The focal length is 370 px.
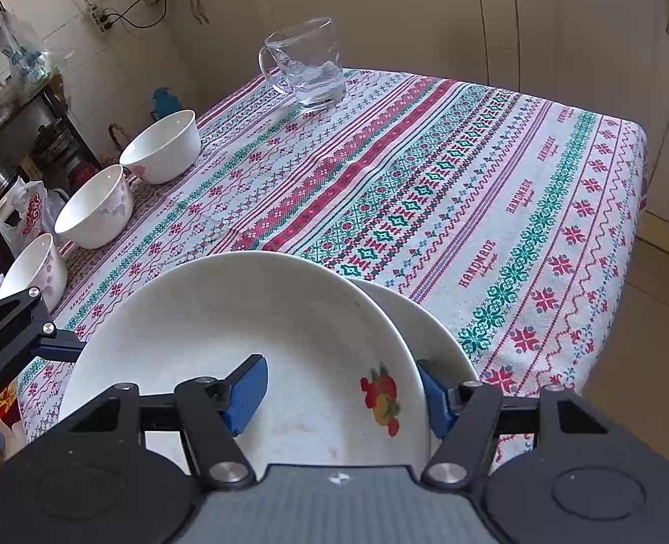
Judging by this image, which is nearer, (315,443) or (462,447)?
(462,447)

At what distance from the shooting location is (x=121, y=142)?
1501mm

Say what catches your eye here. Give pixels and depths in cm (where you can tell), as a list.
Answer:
- clear mug [310,67]
- tablecloth [452,187]: 26.7 cm
- raised plate [233,331]: 16.9 cm

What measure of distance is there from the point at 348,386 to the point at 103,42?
1950mm

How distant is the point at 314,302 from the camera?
15.6 centimetres

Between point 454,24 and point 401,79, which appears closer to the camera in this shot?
point 401,79

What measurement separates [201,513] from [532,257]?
0.223 metres

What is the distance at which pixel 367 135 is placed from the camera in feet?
1.122

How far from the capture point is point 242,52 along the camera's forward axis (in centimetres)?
132.2

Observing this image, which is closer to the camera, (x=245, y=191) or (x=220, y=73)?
(x=245, y=191)

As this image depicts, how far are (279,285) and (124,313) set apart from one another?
0.265ft

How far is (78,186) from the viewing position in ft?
4.302

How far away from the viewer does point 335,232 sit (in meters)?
0.273

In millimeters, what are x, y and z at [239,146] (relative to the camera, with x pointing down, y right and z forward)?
(-147, -112, 408)

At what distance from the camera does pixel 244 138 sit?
1.378 ft

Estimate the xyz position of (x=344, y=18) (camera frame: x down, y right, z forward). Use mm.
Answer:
(-749, 26, 912)

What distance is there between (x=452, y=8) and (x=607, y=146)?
0.685 m

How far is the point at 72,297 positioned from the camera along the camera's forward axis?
1.102 feet
